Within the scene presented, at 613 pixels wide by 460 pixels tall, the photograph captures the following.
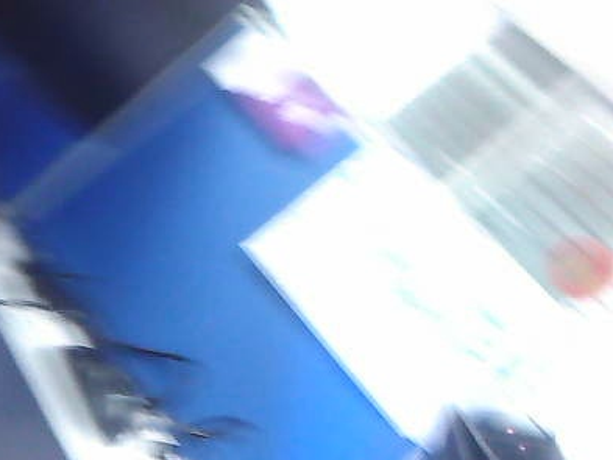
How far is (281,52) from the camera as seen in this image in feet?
3.027

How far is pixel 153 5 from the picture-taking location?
655 millimetres

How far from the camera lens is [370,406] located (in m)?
0.778

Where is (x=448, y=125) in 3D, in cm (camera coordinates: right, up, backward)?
(17.5, 12.9, -90.6)

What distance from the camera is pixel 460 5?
3.069ft

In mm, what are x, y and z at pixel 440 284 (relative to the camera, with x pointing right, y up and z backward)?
(156, -64, -836)

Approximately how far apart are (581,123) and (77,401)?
678mm

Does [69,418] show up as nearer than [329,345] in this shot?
Yes

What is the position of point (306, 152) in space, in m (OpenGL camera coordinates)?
(0.000, 0.095, -0.875)

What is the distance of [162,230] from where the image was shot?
87.4cm

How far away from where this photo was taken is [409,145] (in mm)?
901

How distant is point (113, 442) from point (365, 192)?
1.355ft

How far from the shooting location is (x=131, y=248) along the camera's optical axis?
874mm

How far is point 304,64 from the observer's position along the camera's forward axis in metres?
0.922

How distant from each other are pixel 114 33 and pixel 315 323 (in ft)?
1.259

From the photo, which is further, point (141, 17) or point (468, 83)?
point (468, 83)

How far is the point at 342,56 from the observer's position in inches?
36.43

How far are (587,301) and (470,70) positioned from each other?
1.036 ft

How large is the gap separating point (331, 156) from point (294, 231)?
10.4 centimetres

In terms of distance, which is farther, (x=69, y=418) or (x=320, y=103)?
(x=320, y=103)

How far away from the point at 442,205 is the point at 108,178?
420 millimetres
